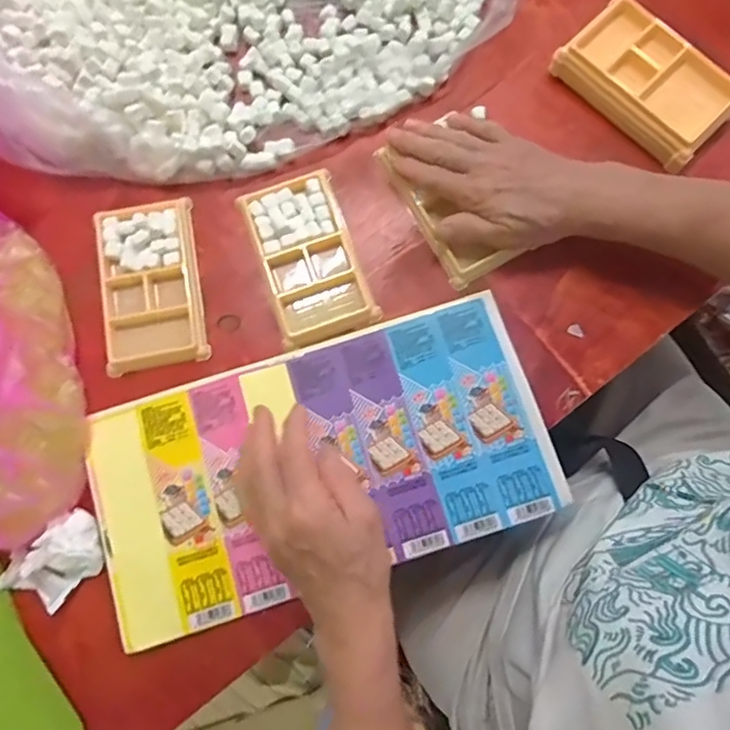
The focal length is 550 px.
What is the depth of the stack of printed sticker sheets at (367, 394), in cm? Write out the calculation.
Endpoints: (101, 536), (531, 394)
Physical size ≈ 34.2 cm
Apparent size = √((531 − 101)² + (536 − 394)²) = 453 px
Depth = focal length × physical size / apparent size = 550 × 34.2 / 453 = 41.5 cm
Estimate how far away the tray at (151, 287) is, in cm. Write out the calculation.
Endpoints: (140, 205), (160, 366)
Physical size ≈ 13.1 cm
Apparent size = √((160 − 140)² + (366 − 205)²) = 162 px
Depth = focal length × physical size / apparent size = 550 × 13.1 / 162 = 44.5 cm
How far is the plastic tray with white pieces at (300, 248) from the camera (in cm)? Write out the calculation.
Endpoints: (283, 181), (335, 336)
Physical size ≈ 13.2 cm
Apparent size = √((335 − 283)² + (336 − 181)²) = 163 px
Depth = focal length × physical size / apparent size = 550 × 13.2 / 163 = 44.5 cm
